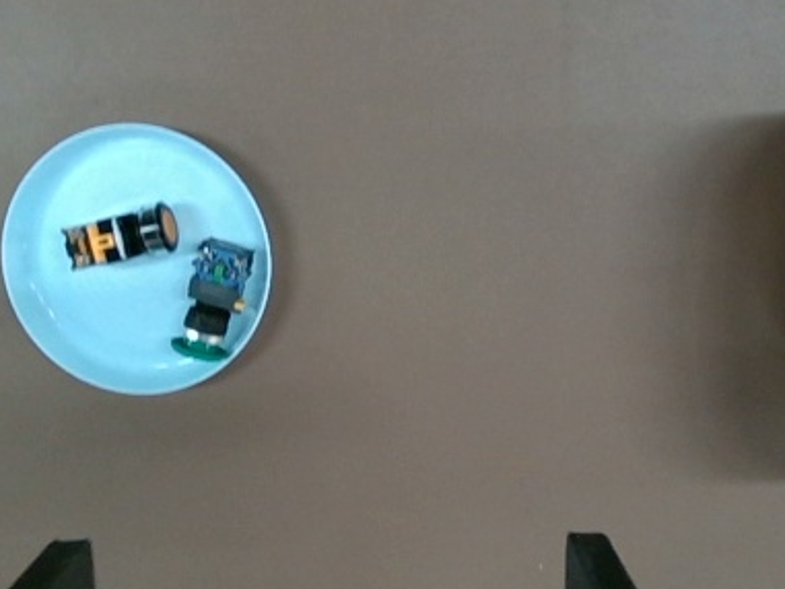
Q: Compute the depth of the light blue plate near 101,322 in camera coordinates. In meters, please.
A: around 0.564 meters
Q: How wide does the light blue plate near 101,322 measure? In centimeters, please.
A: around 18.5 centimeters
